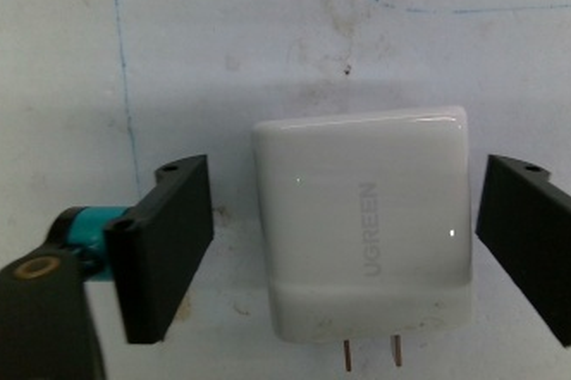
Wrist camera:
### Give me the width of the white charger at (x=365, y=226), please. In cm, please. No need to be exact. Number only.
4

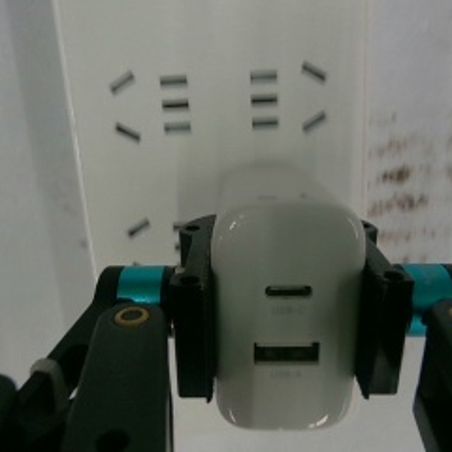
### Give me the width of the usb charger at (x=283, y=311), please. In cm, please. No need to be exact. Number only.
3

